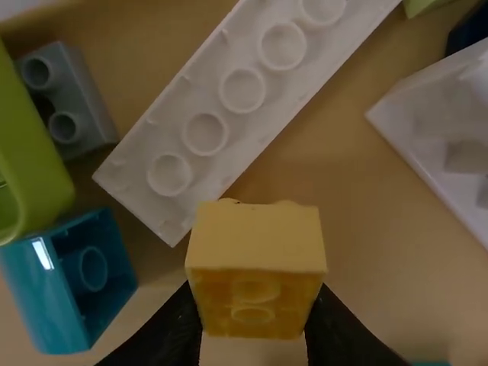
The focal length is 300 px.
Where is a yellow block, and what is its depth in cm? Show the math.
Location: (256, 267)
Endpoints: (185, 266), (324, 272)
Size in pixels = √((324 - 185)² + (272 - 266)²) = 139 px
Real size ≈ 3.0 cm
Distance = focal length × real size / size in pixels = 300 × 3.0 / 139 = 6.5 cm
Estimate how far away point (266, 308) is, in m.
0.076
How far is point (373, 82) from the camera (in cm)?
9.4
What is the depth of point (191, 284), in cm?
7.0
